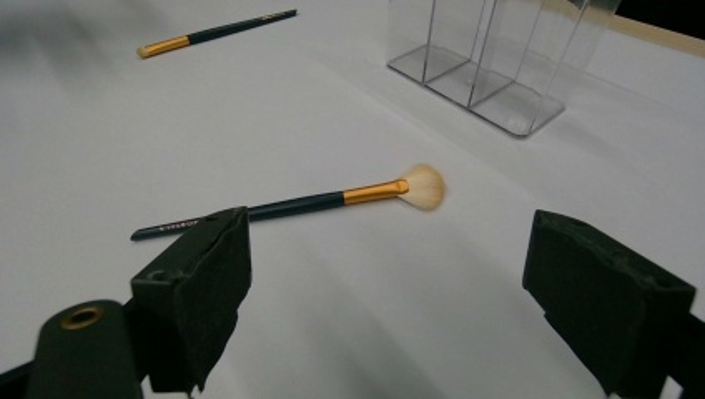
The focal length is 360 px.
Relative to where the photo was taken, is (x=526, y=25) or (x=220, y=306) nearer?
(x=220, y=306)

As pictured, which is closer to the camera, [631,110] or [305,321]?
[305,321]

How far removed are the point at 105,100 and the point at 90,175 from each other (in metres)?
0.09

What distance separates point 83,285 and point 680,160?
1.089 ft

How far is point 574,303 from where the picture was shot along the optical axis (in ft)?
0.26

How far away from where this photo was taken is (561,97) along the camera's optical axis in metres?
0.23

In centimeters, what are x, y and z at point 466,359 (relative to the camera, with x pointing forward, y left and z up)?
(14.1, -4.5, -6.3)

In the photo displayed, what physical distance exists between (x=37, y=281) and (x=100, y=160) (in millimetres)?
86

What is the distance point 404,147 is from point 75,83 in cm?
27.3

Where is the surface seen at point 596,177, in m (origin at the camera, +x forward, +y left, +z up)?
(0.205, -0.139, 0.013)

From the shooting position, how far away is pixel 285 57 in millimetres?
307

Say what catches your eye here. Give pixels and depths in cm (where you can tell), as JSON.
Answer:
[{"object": "fluffy-tipped brush", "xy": [308, 201], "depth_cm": 19.2}, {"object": "clear acrylic organizer", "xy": [499, 57]}, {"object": "slim brush", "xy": [216, 30], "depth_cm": 33.6}]

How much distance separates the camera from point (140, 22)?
36.5 cm

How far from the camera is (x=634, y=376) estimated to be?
0.220ft

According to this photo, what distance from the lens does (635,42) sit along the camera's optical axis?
31.3 centimetres

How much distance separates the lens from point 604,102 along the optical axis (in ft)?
0.83

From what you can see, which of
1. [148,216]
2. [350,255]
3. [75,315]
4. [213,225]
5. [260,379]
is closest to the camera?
[75,315]

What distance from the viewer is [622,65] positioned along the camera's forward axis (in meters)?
0.29
